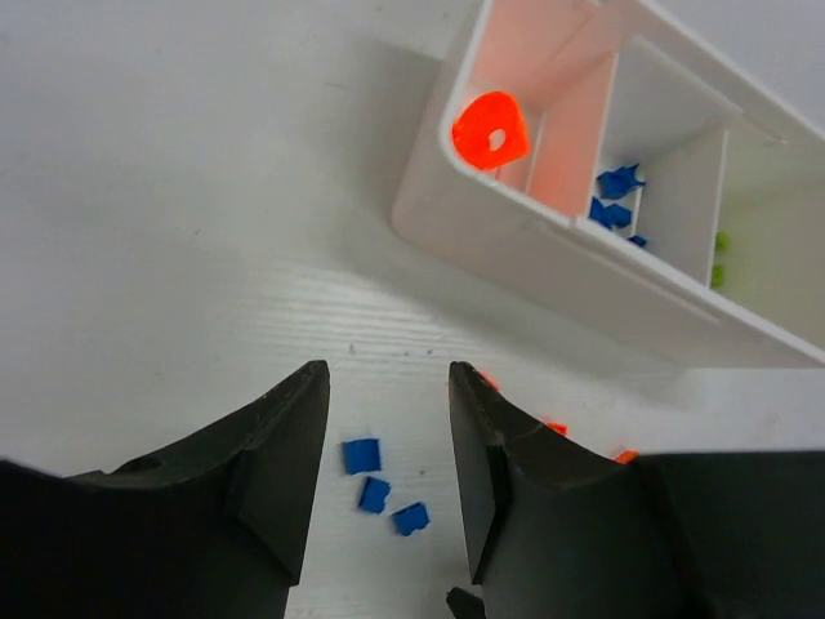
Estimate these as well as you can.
- If you crop this photo a little at a time from the bottom edge, which of the small curved orange lego at (494,116) or the small blue cube at (414,519) gets cut off first?
Options: the small curved orange lego | the small blue cube
- the small blue cube
- Suppose a hand presses on the camera-view left side of the small curved orange lego at (494,116) and shoves it sideways; will the small curved orange lego at (494,116) go away from the gripper or toward the gripper?
Options: toward the gripper | away from the gripper
- away from the gripper
